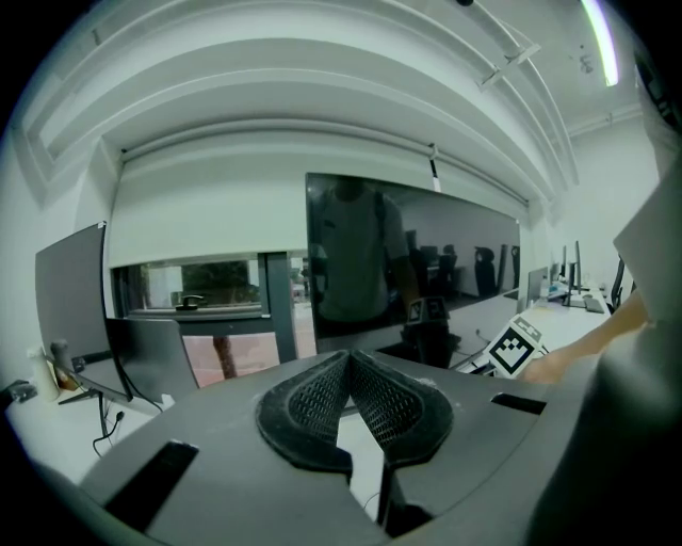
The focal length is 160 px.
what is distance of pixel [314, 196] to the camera 188 mm
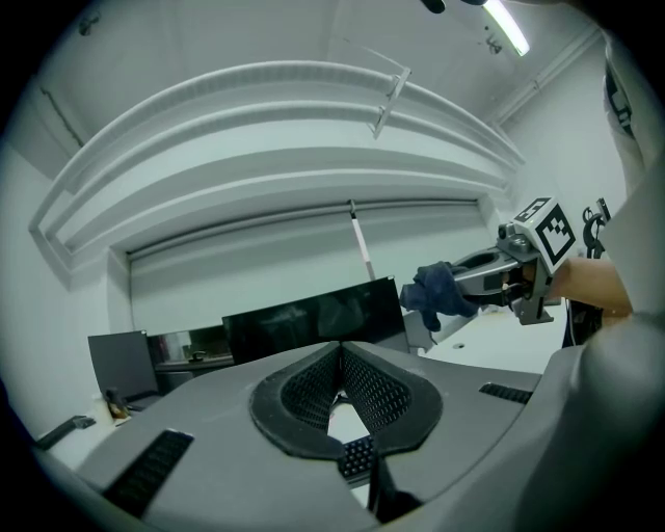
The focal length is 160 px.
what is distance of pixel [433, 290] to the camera 190 mm
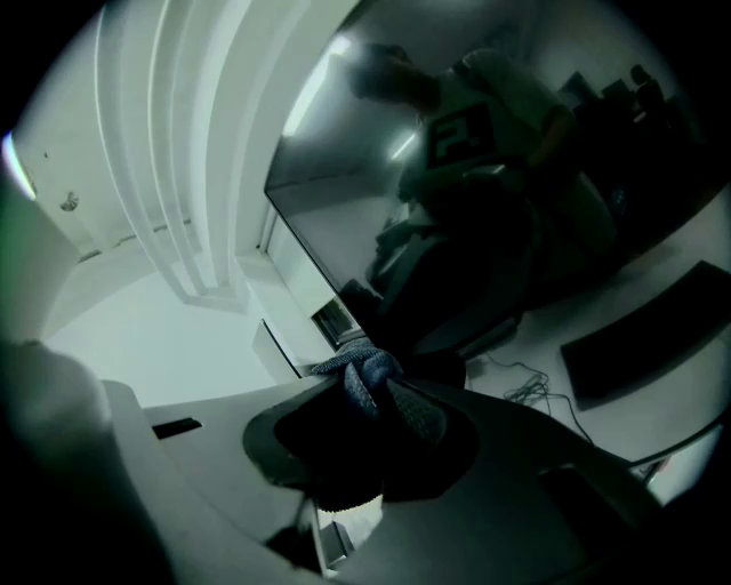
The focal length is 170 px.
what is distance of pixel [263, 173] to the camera 617 mm
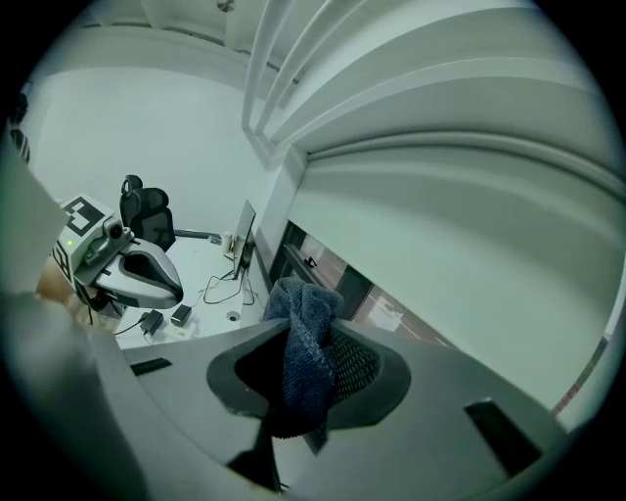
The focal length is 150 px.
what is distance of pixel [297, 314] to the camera 99 mm
